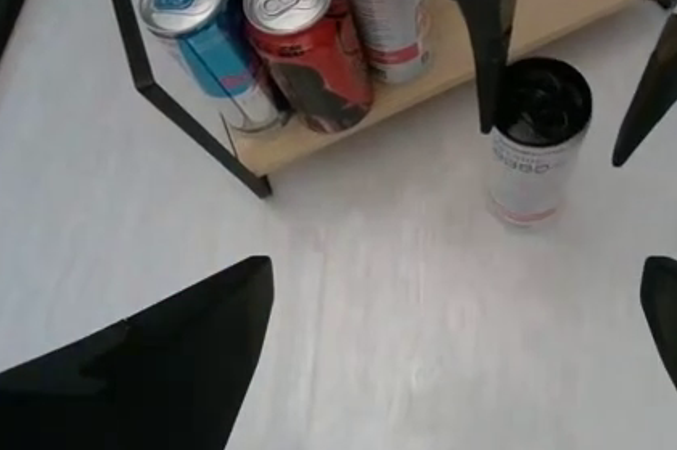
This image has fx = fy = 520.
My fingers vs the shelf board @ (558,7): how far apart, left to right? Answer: right 11.5 cm
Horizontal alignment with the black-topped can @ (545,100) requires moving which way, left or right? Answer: right
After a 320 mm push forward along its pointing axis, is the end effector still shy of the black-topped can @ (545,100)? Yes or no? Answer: no
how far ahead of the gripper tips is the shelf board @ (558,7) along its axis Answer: 35.6 cm
